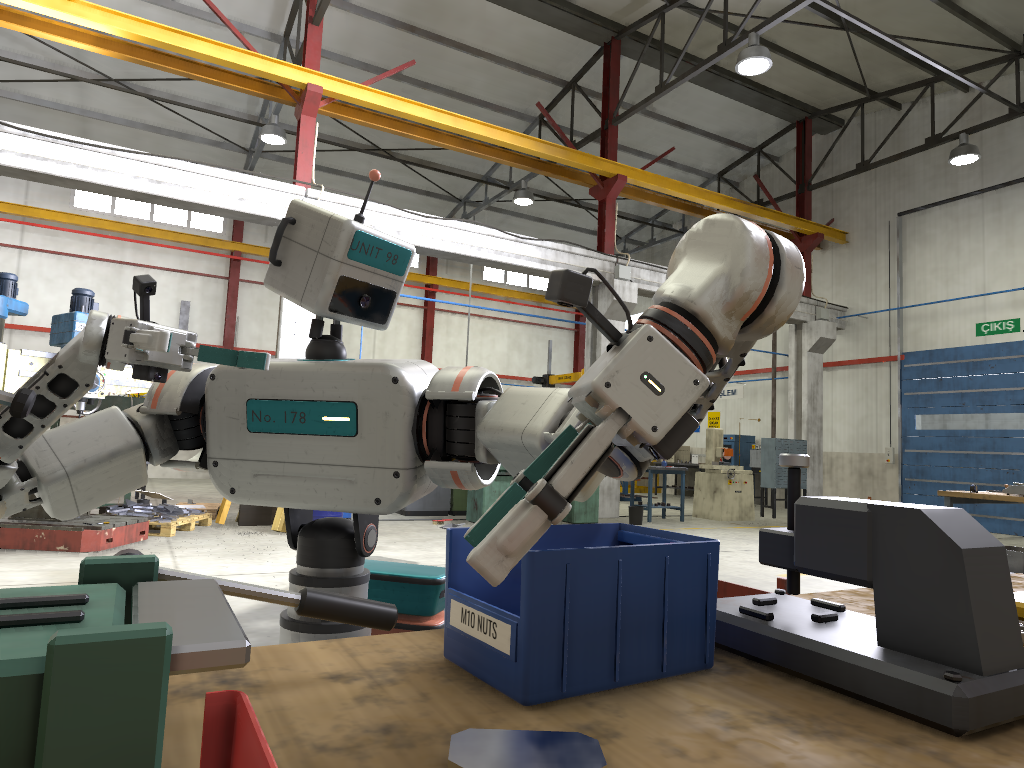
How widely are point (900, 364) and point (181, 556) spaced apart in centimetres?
1286.5

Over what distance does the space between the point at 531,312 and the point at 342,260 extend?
1995.4cm

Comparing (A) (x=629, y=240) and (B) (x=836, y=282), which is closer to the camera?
(B) (x=836, y=282)

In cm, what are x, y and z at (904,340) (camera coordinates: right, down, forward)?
(768.3, -85.2, 1325.1)

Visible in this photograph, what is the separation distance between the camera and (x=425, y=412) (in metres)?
1.098

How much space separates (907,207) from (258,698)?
51.340 feet

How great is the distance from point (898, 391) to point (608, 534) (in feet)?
47.290

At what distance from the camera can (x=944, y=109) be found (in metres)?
12.952

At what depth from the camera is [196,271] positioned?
644.73 inches

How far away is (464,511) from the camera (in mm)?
10465

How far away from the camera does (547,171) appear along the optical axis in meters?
11.647

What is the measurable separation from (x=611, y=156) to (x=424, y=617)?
452.26 inches

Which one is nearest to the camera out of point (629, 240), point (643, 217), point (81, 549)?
point (81, 549)

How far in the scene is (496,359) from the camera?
20238mm

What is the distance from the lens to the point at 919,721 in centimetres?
54.9

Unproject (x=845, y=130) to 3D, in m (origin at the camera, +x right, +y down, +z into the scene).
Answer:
(7.288, -5.540, 14.793)

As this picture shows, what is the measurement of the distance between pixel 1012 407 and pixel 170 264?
57.538 feet

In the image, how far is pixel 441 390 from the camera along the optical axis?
1.057 meters

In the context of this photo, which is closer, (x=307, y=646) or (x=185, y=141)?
(x=307, y=646)

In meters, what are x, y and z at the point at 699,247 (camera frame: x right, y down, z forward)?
(0.138, -0.100, 0.498)

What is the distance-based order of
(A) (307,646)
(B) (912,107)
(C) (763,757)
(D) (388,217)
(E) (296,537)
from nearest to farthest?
1. (C) (763,757)
2. (A) (307,646)
3. (E) (296,537)
4. (D) (388,217)
5. (B) (912,107)

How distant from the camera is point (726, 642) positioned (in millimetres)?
721

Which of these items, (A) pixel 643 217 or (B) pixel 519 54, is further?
(A) pixel 643 217
